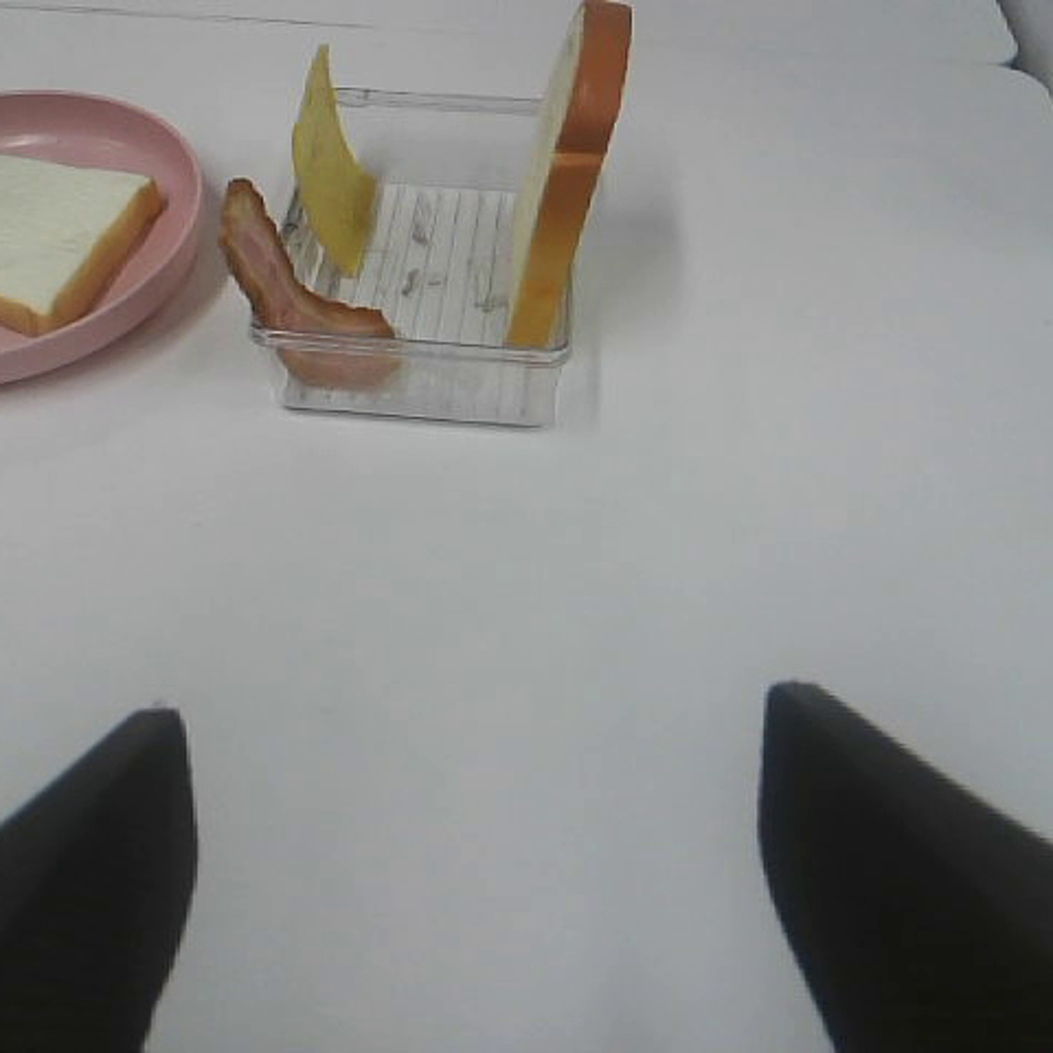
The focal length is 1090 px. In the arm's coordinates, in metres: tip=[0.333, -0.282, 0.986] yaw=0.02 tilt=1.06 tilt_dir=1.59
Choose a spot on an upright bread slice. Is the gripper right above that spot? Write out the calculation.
Upright bread slice: pixel (558, 198)
Where the gripper would land: below the picture
Offset right in the picture ≈ 0.046 m
Offset up in the picture ≈ 0.309 m
Picture right, in the arm's axes = (cos(yaw), sin(yaw)) = (cos(0.02), sin(0.02)) = (1.000, 0.020)
Picture up, in the arm's axes = (-sin(yaw), cos(yaw)) = (-0.020, 1.000)
Move = offset right × picture right + offset up × picture up = 0.046 × (1.000, 0.020) + 0.309 × (-0.020, 1.000) = (0.040, 0.310) m
Goal = tip + move = (0.333, -0.282) + (0.040, 0.310) = (0.373, 0.028) m
Distance to move = √(0.040² + 0.310²) = 0.313 m
Lined up (within 0.02 m)? 0.313 ≥ 0.02, so no
